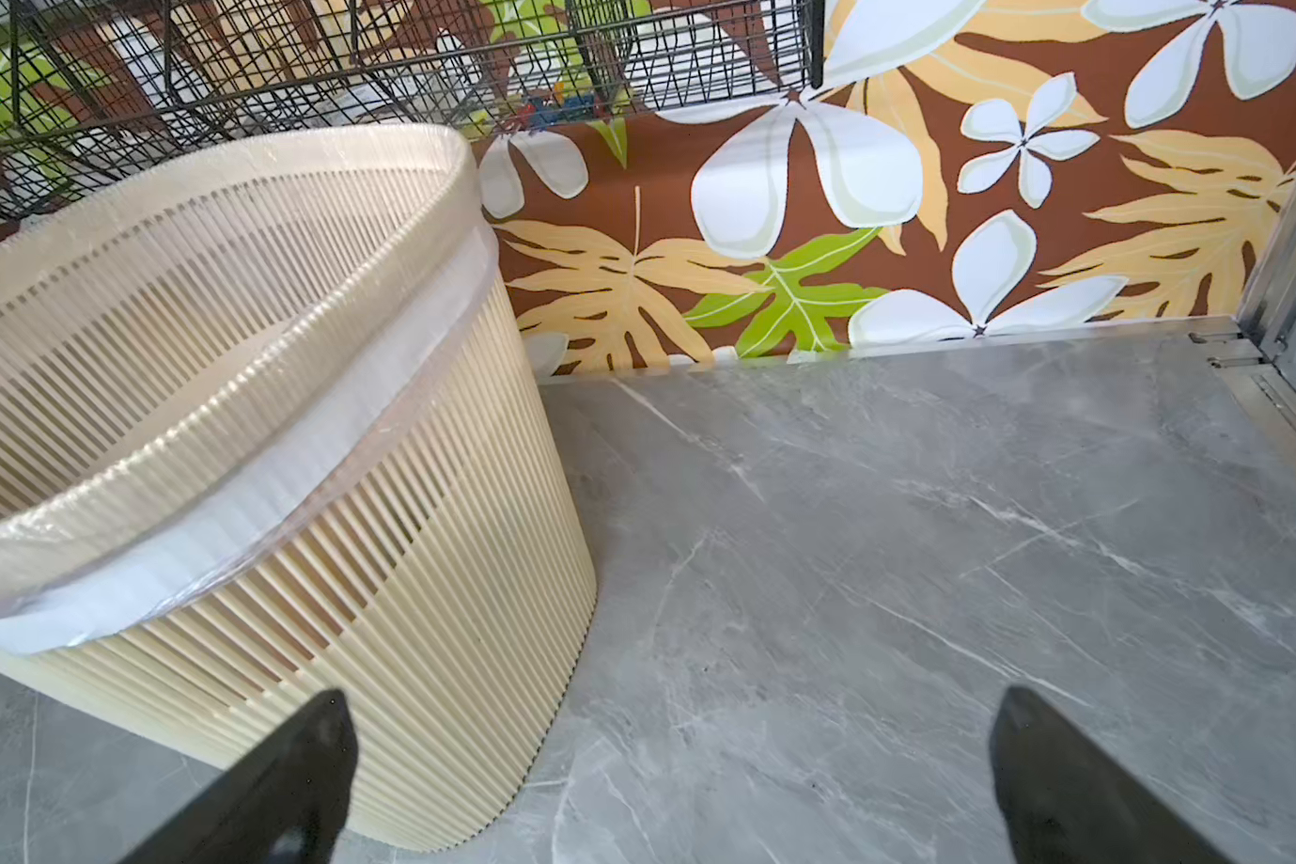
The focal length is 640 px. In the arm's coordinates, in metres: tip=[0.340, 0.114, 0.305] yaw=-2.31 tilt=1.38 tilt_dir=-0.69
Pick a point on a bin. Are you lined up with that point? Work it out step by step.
Bin: at (255, 488)
Going straight down, the gripper lands: below the image
Gap right in the image ≈ -0.125 m
Gap up in the image ≈ 0.084 m
Image right, in the arm's axes = (cos(yaw), sin(yaw)) = (cos(-2.31), sin(-2.31)) = (-0.674, -0.739)
Image up, in the arm's axes = (-sin(yaw), cos(yaw)) = (0.739, -0.674)
Move = gap right × image right + gap up × image up = -0.125 × (-0.674, -0.739) + 0.084 × (0.739, -0.674) = (0.146, 0.036) m
Goal = tip + move = (0.340, 0.114) + (0.146, 0.036) = (0.486, 0.150) m
Distance to move = √(0.146² + 0.036²) = 0.150 m
Lined up (within 0.02 m)? 0.150 ≥ 0.02, so no
